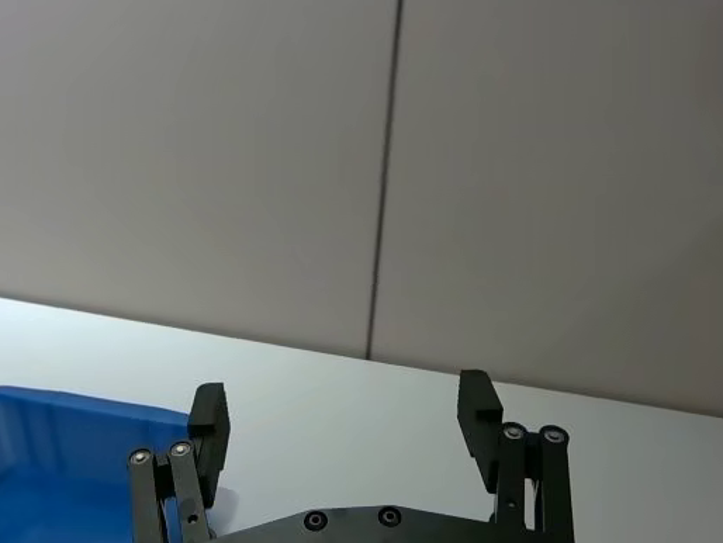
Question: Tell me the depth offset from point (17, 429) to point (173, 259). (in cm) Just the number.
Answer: 18.6

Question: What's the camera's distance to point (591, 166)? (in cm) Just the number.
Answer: 48.4

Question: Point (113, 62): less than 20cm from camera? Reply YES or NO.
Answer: NO

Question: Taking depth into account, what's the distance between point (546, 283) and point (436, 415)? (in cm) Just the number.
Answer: 16.1

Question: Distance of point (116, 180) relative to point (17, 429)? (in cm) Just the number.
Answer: 26.3

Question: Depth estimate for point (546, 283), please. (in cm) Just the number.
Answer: 53.3

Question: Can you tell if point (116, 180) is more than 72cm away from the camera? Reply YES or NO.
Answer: NO

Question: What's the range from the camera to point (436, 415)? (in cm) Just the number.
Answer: 51.8

